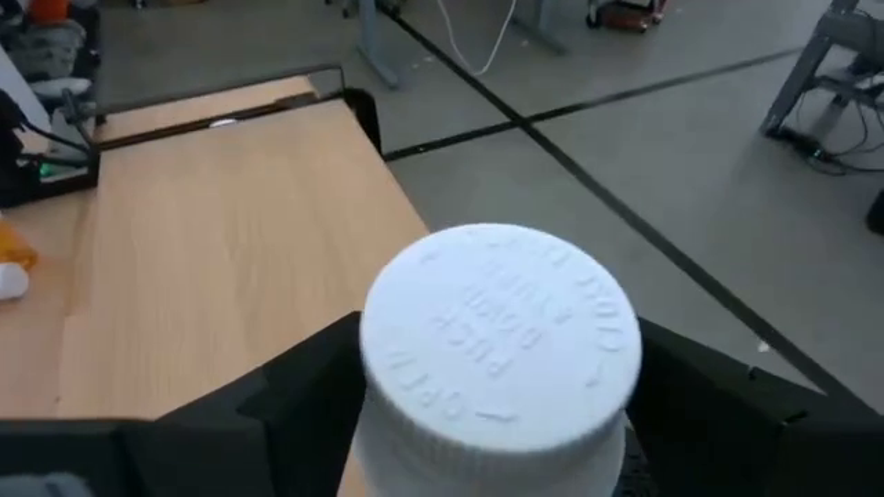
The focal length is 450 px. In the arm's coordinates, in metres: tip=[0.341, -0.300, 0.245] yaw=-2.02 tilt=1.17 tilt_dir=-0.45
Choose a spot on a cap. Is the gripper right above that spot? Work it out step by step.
Cap: at (500, 332)
Where the gripper would land: (488, 327)
Error right in the picture: about -0.001 m
Error up in the picture: about -0.018 m
Picture right, in the arm's axes = (cos(yaw), sin(yaw)) = (cos(-2.02), sin(-2.02)) = (-0.434, -0.901)
Picture up, in the arm's axes = (-sin(yaw), cos(yaw)) = (0.901, -0.434)
Move = error right * picture right + error up * picture up = -0.001 * (-0.434, -0.901) + (-0.018) * (0.901, -0.434) = (-0.016, 0.009) m
New position = tip + move = (0.341, -0.300) + (-0.016, 0.009) = (0.325, -0.291) m
Distance to move = sqrt((-0.016)^2 + 0.009^2) = 0.018 m
Lined up (within 0.02 m)? 0.018 < 0.02, so yes
